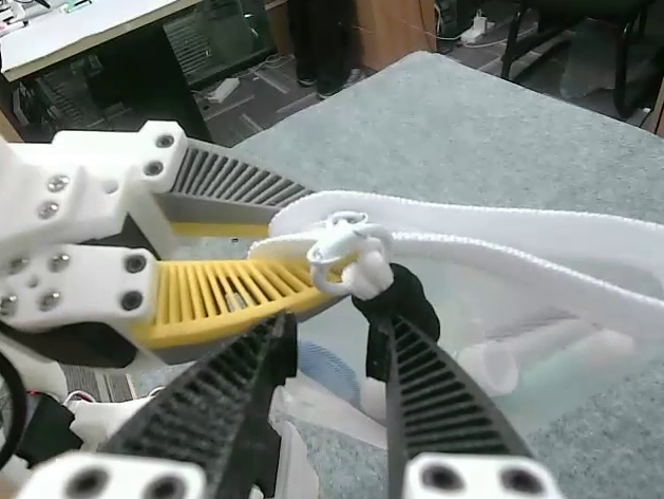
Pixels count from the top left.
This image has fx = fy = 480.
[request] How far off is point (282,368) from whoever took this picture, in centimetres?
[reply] 11.8cm
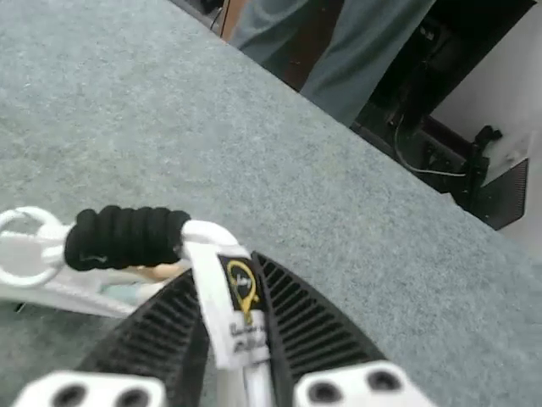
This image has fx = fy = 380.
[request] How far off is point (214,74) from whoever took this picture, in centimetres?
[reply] 48.0cm
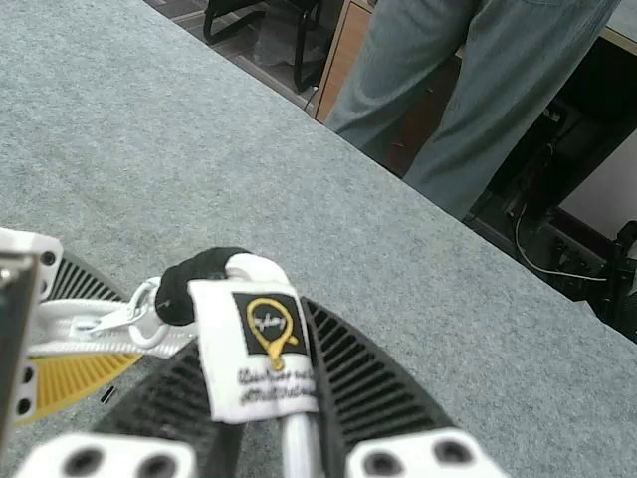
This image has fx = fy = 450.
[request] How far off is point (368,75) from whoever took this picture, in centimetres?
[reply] 94.0cm
